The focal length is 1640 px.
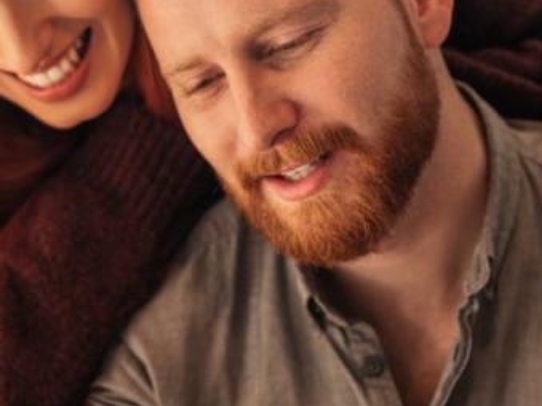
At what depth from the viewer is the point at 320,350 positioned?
1370 mm

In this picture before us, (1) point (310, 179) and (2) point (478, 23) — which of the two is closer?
(1) point (310, 179)

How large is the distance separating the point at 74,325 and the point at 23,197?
0.61 ft

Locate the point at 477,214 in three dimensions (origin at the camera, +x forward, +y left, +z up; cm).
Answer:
(138, -17, -1)

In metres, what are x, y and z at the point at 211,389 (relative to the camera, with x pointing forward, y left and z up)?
(1.38, 0.05, -0.16)

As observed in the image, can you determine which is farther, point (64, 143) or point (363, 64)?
point (64, 143)

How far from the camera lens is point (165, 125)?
1425 mm

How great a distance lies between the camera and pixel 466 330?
4.28 ft

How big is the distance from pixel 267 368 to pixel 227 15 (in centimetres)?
32

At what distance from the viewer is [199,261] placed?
1409 millimetres

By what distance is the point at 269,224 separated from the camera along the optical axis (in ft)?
4.16

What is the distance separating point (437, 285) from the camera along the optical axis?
1.37 m

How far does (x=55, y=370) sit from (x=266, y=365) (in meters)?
0.18

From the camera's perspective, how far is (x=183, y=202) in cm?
142

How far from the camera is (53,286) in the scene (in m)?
1.36

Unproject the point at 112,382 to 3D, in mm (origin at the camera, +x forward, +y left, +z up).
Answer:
(1379, 133, -152)

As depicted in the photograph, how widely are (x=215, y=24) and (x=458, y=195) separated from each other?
27cm

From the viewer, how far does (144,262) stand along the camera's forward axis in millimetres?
1380

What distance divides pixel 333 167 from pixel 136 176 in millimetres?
218

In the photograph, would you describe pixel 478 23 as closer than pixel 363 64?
No

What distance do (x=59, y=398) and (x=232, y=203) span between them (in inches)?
8.9
